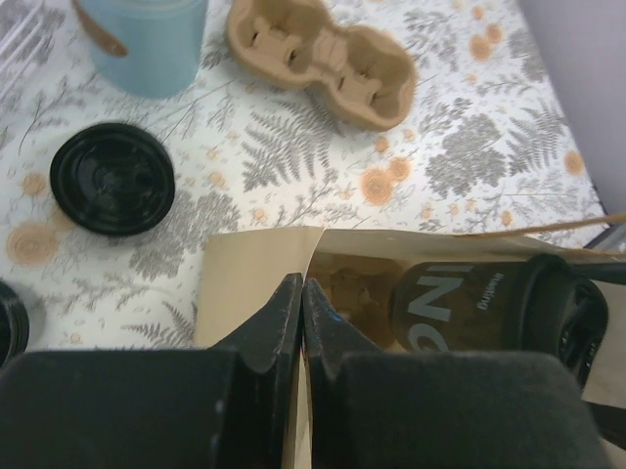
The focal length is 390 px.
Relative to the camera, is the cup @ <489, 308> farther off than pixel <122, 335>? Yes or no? no
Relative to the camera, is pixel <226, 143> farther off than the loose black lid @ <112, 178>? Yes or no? yes
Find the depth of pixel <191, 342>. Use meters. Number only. 0.386
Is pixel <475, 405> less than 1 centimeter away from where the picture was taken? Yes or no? no
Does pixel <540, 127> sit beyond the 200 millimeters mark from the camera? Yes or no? yes
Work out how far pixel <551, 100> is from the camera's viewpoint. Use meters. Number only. 0.599
